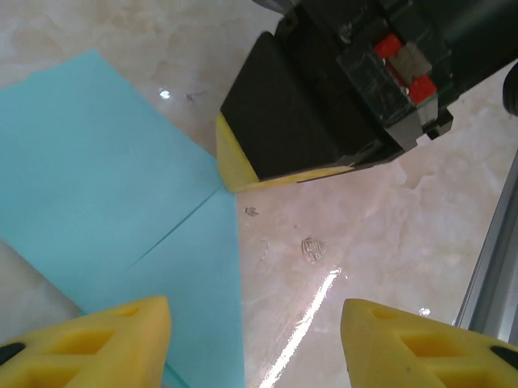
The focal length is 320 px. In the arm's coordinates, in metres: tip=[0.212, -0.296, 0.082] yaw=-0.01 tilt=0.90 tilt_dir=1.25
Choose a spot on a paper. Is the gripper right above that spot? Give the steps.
Paper: pixel (117, 208)
Where the gripper would land: (204, 317)
Gap right in the picture ≈ -0.048 m
Gap up in the picture ≈ 0.051 m
Picture right, in the arm's axes = (cos(yaw), sin(yaw)) = (cos(-0.01), sin(-0.01)) = (1.000, -0.010)
Picture up, in the arm's axes = (-sin(yaw), cos(yaw)) = (0.010, 1.000)
Move = gap right * picture right + gap up * picture up = -0.048 * (1.000, -0.010) + 0.051 * (0.010, 1.000) = (-0.047, 0.051) m
Target = tip + move = (0.212, -0.296) + (-0.047, 0.051) = (0.165, -0.245) m
Distance to move = sqrt((-0.047)^2 + 0.051^2) = 0.069 m
Lined up (within 0.02 m)? 0.069 >= 0.02, so no
